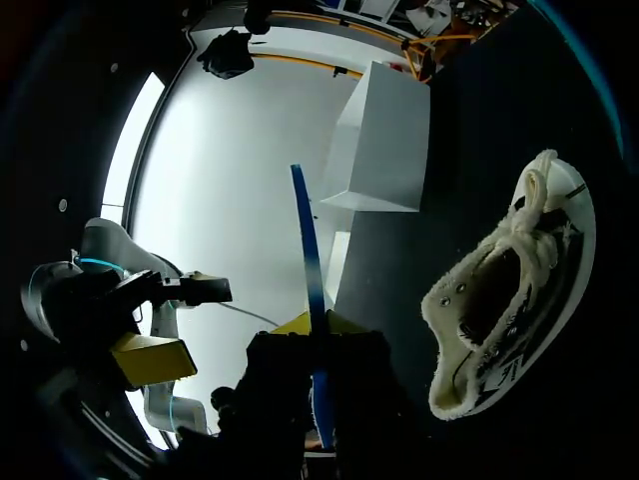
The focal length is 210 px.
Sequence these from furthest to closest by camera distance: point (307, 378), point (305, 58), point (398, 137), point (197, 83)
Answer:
point (305, 58) > point (197, 83) > point (398, 137) > point (307, 378)

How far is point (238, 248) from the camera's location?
1.53m

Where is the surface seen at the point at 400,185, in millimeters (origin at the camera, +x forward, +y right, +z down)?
(342, 139, -90)

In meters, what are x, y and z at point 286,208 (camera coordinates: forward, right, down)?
(1.559, -0.261, -0.217)

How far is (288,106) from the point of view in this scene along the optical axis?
149.9 centimetres

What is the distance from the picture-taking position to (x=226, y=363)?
5.074 feet

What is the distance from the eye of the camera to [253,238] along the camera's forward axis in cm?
154.0

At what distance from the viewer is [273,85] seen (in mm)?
1467

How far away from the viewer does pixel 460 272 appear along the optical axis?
133 millimetres

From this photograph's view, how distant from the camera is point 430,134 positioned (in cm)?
33.1

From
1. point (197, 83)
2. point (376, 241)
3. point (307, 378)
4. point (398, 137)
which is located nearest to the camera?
point (307, 378)

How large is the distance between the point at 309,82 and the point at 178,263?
1.93m

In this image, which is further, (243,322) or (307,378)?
(243,322)

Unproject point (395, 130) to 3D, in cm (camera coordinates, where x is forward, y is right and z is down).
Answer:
(32.7, 13.5, -19.2)

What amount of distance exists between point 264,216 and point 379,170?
4.326ft

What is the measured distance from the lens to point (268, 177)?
1.52 meters

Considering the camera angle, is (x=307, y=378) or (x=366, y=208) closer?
(x=307, y=378)

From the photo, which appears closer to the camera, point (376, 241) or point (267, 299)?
point (376, 241)

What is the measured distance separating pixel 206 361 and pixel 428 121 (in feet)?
7.37

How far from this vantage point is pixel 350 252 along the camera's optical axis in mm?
717

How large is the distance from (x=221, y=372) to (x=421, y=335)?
2033 mm

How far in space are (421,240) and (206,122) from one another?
1.88 meters

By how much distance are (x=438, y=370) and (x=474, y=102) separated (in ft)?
1.18
